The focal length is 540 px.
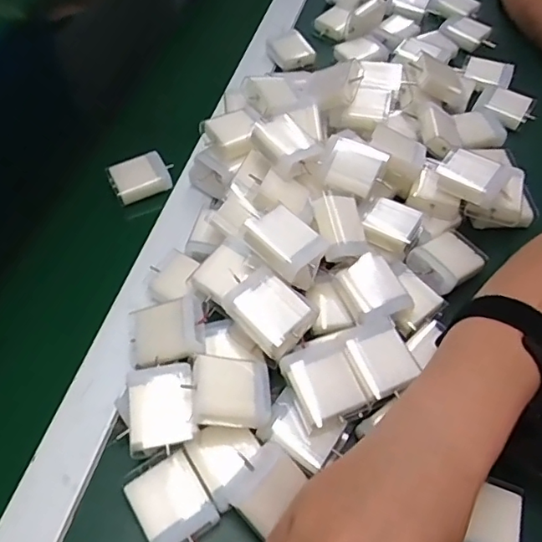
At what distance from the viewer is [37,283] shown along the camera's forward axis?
130.9 centimetres

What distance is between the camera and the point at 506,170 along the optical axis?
44.5cm

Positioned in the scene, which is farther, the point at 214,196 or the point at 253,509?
the point at 214,196

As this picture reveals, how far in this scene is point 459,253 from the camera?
43.1 cm

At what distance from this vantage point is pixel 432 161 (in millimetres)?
462

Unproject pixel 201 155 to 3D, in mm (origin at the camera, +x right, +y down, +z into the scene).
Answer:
(-60, -99, 460)

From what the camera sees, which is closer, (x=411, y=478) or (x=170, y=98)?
(x=411, y=478)

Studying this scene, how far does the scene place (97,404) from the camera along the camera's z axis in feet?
1.211

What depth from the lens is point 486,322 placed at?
1.065 feet

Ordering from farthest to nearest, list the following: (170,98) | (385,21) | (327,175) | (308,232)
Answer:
(170,98) > (385,21) > (327,175) > (308,232)

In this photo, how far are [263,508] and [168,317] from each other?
142 millimetres

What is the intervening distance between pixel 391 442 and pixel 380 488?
2.4 cm

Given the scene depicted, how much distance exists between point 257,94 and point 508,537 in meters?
0.381

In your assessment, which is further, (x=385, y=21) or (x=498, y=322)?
(x=385, y=21)

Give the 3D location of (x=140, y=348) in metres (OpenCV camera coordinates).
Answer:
(-0.092, 0.055, 0.383)

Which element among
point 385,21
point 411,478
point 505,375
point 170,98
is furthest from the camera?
point 170,98

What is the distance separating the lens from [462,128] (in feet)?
1.704

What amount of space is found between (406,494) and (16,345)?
1.238m

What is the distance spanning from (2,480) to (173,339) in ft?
3.743

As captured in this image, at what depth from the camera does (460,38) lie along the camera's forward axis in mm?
614

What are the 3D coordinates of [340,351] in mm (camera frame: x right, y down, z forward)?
(46, 53, 360)

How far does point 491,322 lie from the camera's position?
1.059 ft

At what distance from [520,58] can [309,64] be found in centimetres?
23.3
